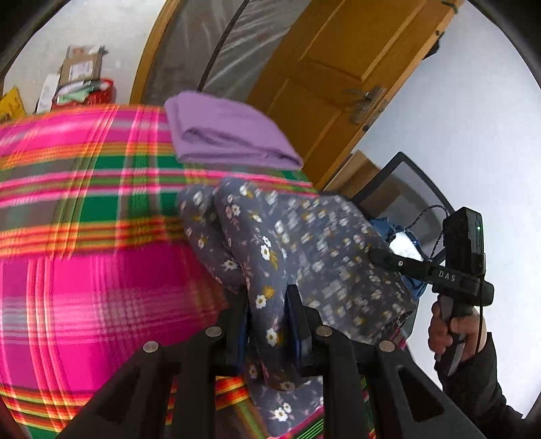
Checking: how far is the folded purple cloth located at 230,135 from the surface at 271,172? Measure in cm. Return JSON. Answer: {"result_cm": 8.6}
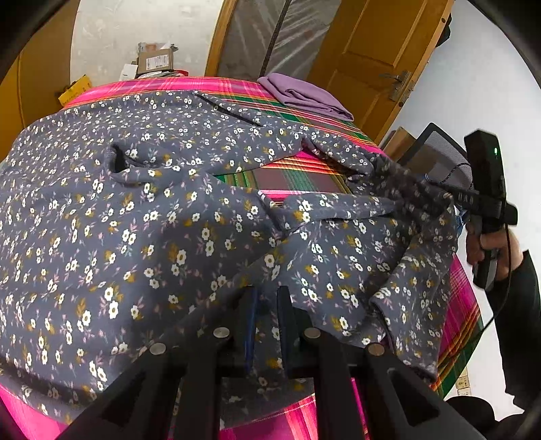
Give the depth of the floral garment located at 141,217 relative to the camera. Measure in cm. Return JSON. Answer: {"result_cm": 13.5}
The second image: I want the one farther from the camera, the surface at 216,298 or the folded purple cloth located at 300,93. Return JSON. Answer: {"result": "folded purple cloth located at 300,93"}
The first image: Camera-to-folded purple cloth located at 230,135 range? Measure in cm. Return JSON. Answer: {"result_cm": 26.9}
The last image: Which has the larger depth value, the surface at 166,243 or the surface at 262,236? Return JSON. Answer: {"result": "surface at 262,236"}
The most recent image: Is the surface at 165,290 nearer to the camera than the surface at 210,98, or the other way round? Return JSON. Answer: {"result": "surface at 165,290"}
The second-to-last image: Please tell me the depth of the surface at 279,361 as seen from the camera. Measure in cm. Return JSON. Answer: {"result_cm": 9.1}
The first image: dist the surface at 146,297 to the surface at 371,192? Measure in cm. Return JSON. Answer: {"result_cm": 80.6}
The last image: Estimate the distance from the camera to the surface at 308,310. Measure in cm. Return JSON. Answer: {"result_cm": 13.6}
